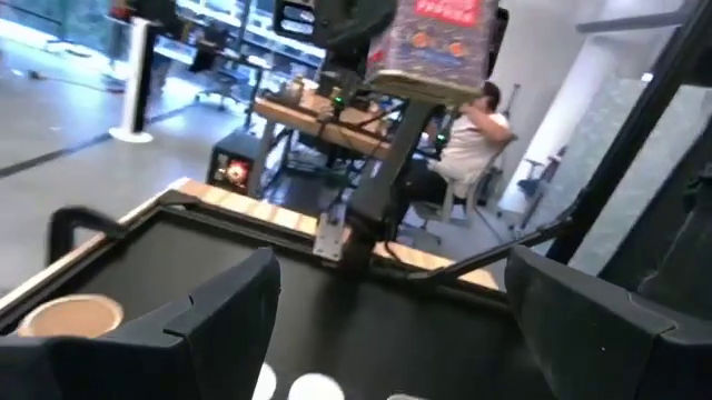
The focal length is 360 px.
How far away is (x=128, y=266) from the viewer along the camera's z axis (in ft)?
1.65

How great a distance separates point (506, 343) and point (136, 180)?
2.42 meters

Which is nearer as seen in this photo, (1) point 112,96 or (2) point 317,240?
(2) point 317,240

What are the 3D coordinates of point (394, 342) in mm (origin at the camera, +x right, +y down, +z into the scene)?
(53, 213, 547)

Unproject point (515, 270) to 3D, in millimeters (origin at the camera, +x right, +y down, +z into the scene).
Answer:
(43, 19, 99)

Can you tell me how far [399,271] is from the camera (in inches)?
27.90

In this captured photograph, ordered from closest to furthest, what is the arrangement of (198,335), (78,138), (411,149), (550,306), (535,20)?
(198,335) → (550,306) → (411,149) → (78,138) → (535,20)

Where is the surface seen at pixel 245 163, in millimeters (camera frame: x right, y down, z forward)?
(-615, -211, 1941)

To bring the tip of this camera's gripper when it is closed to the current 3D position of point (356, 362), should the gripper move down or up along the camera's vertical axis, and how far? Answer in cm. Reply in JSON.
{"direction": "down", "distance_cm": 19.7}

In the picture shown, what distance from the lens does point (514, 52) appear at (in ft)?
11.51

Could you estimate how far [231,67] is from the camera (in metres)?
3.55

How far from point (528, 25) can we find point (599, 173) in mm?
3489

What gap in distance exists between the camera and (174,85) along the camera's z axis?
373.0 cm

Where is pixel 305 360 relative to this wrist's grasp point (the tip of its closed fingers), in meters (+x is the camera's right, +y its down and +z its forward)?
(-0.079, 0.183, 0.351)

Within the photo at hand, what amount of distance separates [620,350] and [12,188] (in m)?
2.55

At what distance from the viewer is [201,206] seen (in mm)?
682

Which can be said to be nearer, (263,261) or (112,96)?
(263,261)

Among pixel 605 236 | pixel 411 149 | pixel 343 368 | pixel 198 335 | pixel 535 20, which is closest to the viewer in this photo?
pixel 198 335

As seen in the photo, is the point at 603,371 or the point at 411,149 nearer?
the point at 603,371

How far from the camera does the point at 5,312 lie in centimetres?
36.5

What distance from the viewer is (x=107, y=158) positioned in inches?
95.93

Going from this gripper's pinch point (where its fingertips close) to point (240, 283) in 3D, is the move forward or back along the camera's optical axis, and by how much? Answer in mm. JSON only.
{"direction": "back", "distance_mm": 31}

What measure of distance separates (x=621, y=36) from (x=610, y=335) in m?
4.06

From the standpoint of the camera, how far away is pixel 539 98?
364.4 centimetres

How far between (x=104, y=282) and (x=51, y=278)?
0.06 metres

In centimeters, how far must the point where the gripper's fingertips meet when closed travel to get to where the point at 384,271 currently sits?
59.8

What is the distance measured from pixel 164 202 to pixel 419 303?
0.50m
